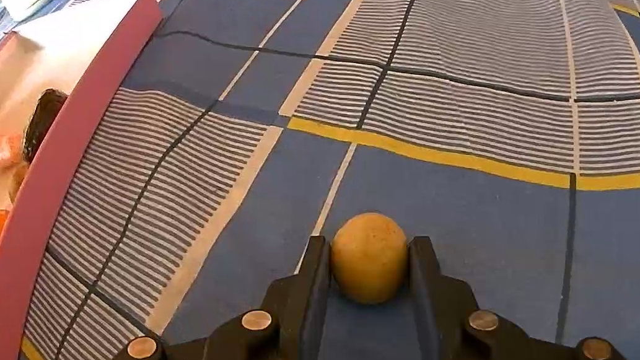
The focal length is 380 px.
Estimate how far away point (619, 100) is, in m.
0.153
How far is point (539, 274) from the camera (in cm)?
11.8
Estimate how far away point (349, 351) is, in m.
0.108
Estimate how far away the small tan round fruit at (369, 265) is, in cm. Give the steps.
Actual span: about 3.0 cm
Edge pixels: (369, 212), (369, 305)
Apparent span = 305 - 212 = 93 px
Distance from the camera = focal length * actual span / apparent span = 380 * 3.0 / 93 = 12.3 cm
